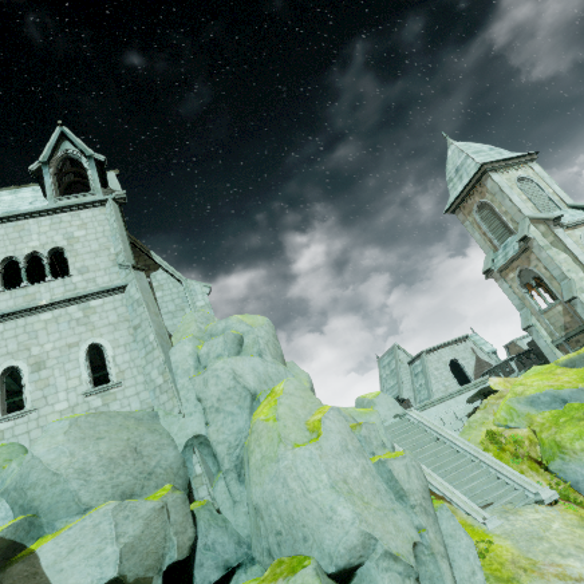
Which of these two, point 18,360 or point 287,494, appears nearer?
point 287,494

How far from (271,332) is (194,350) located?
3.12m

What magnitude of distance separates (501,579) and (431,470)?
5698 mm

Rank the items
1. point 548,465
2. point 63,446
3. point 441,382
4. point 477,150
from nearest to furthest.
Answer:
1. point 63,446
2. point 548,465
3. point 477,150
4. point 441,382

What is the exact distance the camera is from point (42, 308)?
57.2 feet

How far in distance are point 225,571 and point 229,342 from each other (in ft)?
23.1

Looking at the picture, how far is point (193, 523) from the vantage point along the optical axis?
44.0 feet

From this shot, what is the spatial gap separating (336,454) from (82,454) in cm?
715

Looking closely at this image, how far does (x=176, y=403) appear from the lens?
53.1 ft

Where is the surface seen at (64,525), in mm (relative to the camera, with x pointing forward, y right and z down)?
(11441, -5994, 6057)

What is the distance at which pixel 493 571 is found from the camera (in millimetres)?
13962

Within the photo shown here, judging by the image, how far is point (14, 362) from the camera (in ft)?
53.4

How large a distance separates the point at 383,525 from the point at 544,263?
81.9 feet

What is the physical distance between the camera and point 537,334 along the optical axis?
103 ft

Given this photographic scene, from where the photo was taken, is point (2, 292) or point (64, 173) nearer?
point (2, 292)

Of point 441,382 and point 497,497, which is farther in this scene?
point 441,382

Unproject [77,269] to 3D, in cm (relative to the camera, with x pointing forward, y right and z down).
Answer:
(1871, -980, -104)

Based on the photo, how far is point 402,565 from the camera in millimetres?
10664

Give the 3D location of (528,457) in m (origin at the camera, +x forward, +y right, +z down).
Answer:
(19.87, 9.92, 6.88)

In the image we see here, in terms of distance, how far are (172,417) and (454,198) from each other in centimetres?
3033

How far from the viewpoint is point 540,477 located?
1907 cm

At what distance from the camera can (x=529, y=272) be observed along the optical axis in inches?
1233

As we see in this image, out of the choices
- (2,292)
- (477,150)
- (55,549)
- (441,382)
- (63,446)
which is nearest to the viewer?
(55,549)
